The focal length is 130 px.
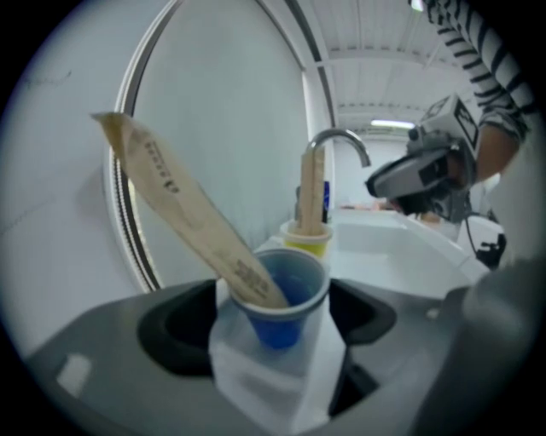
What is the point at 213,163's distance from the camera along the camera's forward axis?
28.9 cm

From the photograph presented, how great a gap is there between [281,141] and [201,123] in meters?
0.505

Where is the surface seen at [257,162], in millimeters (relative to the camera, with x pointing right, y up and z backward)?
(-66, 207, -460)

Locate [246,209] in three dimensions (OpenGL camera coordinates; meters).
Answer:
(-0.091, 0.023, -0.416)

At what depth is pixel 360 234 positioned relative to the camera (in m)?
0.445

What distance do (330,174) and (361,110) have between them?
6.019 ft

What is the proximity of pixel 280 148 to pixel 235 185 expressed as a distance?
0.405 metres

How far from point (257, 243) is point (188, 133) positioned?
403 mm

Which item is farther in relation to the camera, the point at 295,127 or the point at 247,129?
the point at 295,127

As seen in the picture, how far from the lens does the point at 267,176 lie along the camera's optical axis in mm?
531

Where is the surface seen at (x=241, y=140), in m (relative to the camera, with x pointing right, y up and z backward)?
(-0.107, 0.249, -0.377)

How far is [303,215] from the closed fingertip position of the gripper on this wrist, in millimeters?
109

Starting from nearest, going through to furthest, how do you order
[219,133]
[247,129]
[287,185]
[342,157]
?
[219,133], [247,129], [287,185], [342,157]

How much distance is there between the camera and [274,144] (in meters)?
0.577

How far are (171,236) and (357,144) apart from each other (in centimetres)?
40.4

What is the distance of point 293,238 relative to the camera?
15.6 centimetres

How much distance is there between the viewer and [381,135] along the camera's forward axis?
265.4 centimetres

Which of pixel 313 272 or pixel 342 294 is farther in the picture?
pixel 313 272

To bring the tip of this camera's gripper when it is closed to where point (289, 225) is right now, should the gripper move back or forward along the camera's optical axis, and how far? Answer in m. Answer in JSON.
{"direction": "forward", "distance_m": 0.101}

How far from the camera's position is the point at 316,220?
19.0 centimetres

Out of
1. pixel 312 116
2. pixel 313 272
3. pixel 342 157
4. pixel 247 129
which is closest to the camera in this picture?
pixel 313 272

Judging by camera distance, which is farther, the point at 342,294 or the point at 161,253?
the point at 161,253

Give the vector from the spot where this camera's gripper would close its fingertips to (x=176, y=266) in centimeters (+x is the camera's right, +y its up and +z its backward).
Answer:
(-20.7, -4.8, -10.2)

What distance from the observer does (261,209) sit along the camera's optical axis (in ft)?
1.622

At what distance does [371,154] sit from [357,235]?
4282 mm

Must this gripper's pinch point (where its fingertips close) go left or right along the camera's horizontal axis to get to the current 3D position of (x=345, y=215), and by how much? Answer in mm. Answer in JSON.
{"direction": "right", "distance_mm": 362}

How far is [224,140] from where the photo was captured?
312mm
